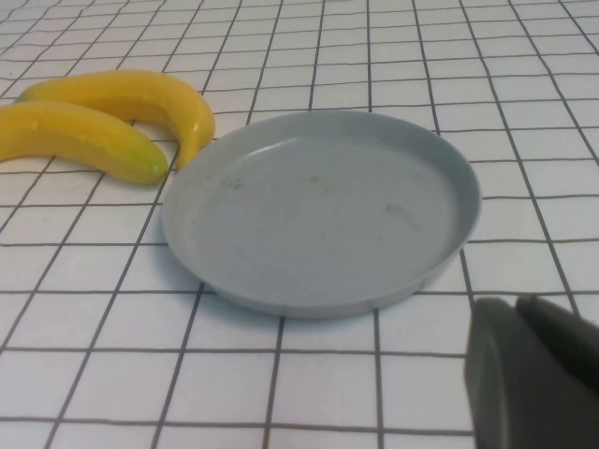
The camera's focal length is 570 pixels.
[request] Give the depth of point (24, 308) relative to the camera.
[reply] The z-distance from the camera to point (24, 308) is 31.7 centimeters.
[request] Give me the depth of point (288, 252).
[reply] From the viewpoint of this photo, point (288, 252) is 33.0 centimeters away.
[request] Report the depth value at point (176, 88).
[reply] Point (176, 88) appears at a camera distance of 42.8 centimeters.
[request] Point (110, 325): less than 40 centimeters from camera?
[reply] Yes.
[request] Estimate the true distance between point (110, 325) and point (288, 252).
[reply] The real-world distance between point (110, 325) and point (288, 252) is approximately 10.5 centimeters.
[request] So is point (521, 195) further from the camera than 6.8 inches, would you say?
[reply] Yes.
